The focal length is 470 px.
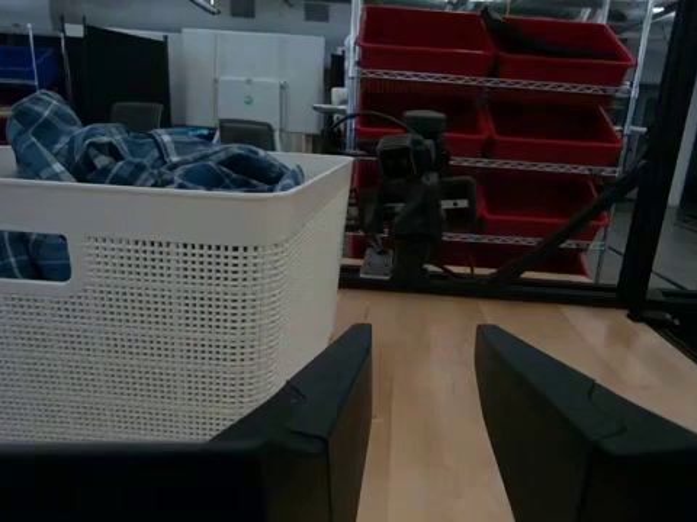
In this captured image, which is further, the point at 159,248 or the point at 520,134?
the point at 520,134

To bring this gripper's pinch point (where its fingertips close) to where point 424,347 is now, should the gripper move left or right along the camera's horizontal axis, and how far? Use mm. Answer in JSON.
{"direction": "right", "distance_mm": 76}

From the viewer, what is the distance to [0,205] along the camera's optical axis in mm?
215

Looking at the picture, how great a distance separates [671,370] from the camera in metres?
0.53

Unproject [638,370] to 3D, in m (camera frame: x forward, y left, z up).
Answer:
(0.529, -0.345, -0.131)

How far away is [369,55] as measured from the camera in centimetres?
209.6

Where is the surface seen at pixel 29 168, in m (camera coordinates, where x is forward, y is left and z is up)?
(0.315, 0.202, 0.059)

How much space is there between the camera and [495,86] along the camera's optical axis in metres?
2.08

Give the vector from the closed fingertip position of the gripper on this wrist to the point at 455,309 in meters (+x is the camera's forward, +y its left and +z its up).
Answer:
(0.590, -0.142, -0.053)

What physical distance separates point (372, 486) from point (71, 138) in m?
0.32

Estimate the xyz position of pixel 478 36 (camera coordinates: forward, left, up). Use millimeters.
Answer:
(2191, -620, 1067)

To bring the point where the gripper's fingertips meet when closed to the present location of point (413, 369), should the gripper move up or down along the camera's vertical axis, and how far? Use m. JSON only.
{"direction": "down", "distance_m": 0.101}

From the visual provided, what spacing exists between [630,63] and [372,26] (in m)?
1.21

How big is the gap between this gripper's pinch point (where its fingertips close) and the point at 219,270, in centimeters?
13.8

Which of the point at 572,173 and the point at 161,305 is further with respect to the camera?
the point at 572,173

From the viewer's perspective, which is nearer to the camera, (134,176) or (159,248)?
(159,248)

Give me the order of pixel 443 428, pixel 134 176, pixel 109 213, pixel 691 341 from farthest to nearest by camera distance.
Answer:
1. pixel 691 341
2. pixel 443 428
3. pixel 134 176
4. pixel 109 213

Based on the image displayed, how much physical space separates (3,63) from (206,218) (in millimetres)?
5233

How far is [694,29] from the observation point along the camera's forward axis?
24.21 inches

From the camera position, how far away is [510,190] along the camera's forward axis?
2.19 meters

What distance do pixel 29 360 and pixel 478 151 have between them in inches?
83.20

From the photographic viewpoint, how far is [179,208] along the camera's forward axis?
211 mm

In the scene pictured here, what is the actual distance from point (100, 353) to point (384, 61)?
2.10 metres

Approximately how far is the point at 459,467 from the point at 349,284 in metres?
0.44

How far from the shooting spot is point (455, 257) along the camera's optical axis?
2.11 m

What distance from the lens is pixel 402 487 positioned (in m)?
0.35

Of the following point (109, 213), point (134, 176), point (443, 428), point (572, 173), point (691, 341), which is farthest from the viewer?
point (572, 173)
